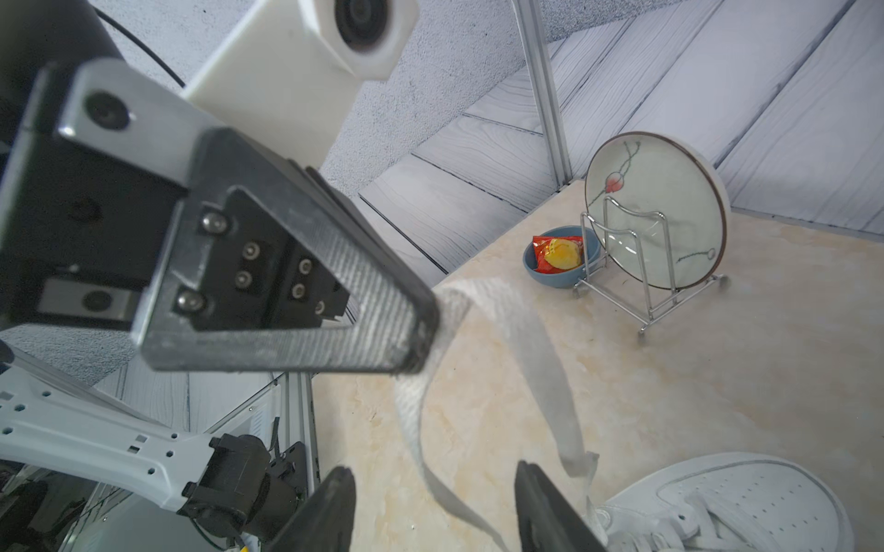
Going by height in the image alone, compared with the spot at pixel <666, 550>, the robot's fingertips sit higher.
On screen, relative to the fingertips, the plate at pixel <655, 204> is higher.
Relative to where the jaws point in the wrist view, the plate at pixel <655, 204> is 0.019 m up.
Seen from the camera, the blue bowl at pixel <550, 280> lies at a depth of 0.472 m.
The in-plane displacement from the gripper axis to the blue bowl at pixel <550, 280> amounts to 0.172 m to the right and 0.106 m down.
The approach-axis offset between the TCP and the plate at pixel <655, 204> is 0.282 m.
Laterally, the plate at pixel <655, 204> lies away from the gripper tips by 0.237 m to the right.
